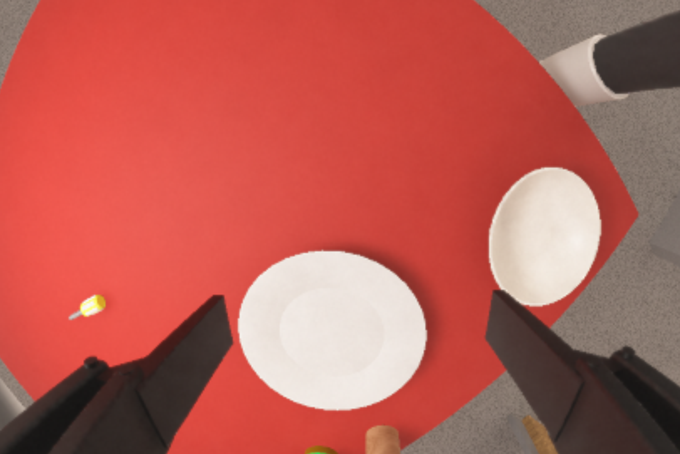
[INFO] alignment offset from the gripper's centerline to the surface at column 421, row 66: 0.07 meters to the right and 0.17 meters up.
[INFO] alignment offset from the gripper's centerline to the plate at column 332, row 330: 0.03 meters to the left and 0.13 meters down.
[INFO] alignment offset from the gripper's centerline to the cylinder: 0.04 meters to the right and 0.31 meters down.
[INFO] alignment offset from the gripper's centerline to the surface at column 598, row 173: 0.31 meters to the right and 0.08 meters up.
